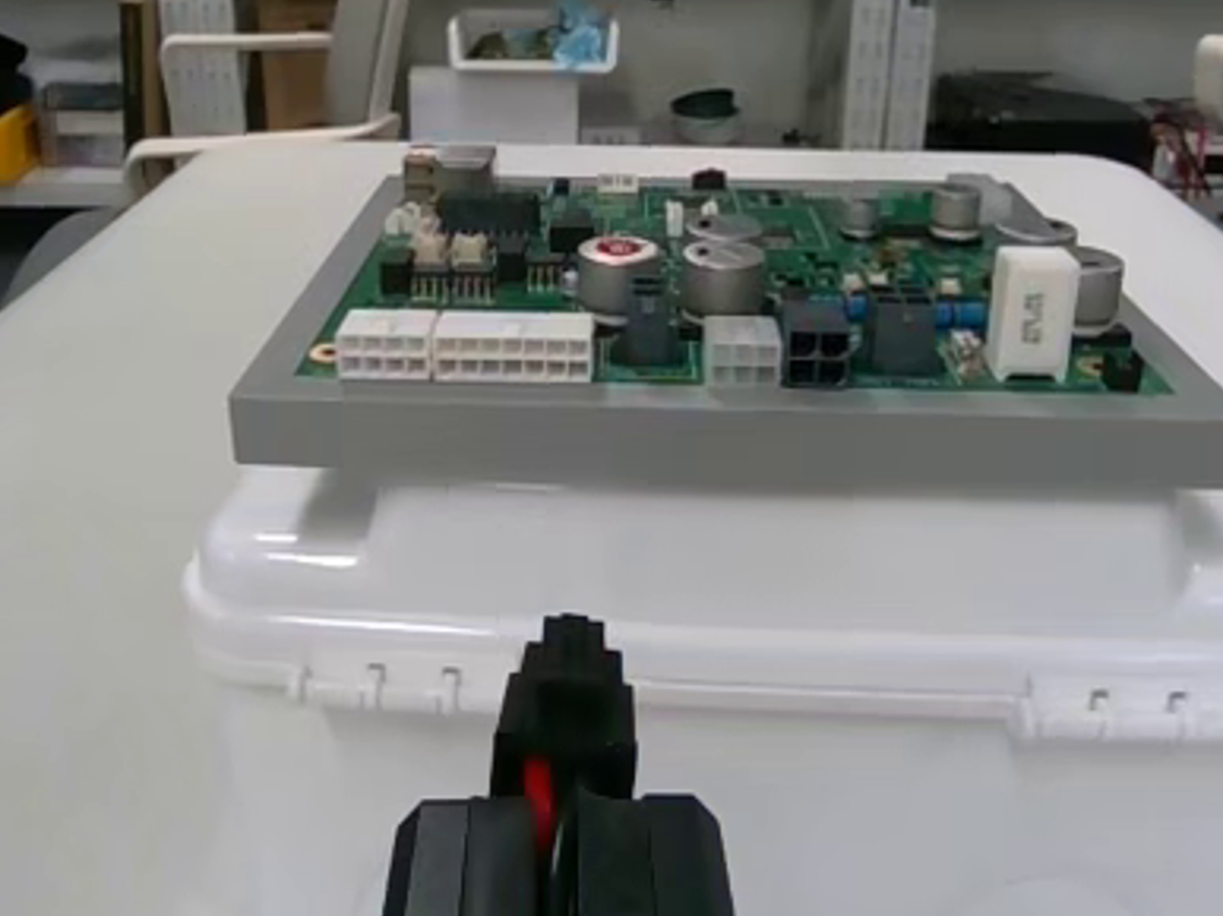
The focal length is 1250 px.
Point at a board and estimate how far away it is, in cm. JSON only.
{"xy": [747, 326], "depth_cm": 24.9}
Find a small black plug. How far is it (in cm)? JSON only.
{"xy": [560, 731], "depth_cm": 12.0}
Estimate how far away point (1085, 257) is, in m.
0.263
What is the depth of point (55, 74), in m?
2.752
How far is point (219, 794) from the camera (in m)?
0.336
